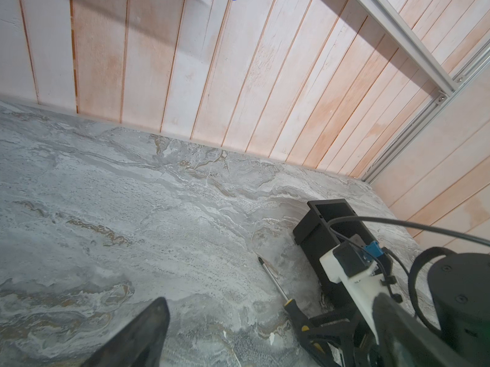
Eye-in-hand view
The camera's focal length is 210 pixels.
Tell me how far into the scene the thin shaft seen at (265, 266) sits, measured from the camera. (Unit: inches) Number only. 12.6
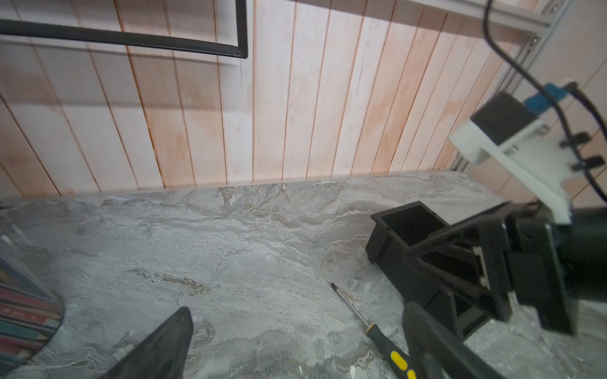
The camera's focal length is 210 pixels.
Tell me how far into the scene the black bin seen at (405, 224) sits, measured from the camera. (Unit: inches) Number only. 14.8
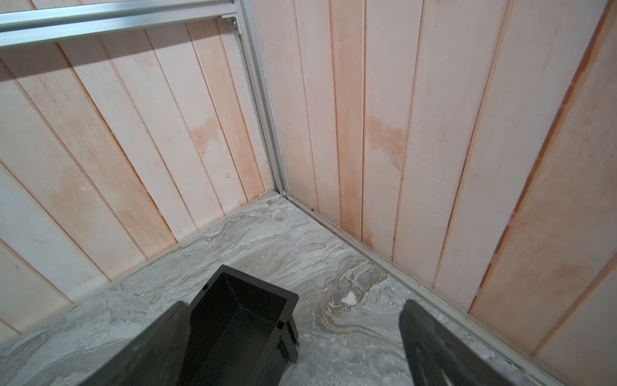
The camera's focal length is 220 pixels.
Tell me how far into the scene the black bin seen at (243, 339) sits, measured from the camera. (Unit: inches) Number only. 11.8
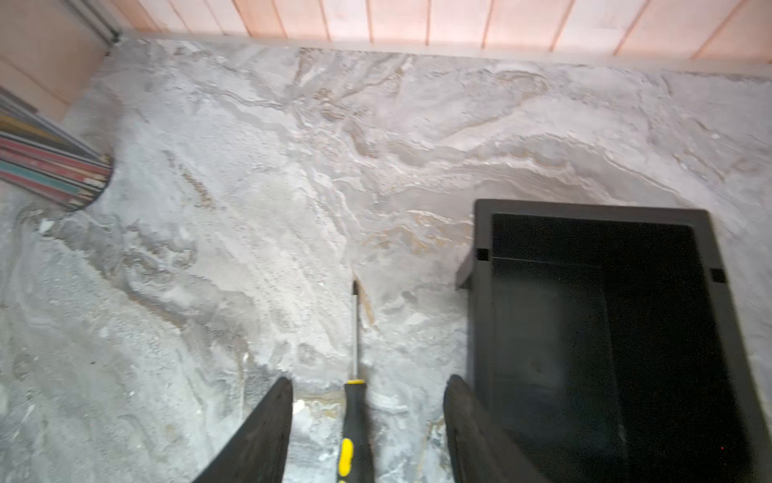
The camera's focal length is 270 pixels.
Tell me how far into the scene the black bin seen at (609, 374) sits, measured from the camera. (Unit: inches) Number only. 7.7
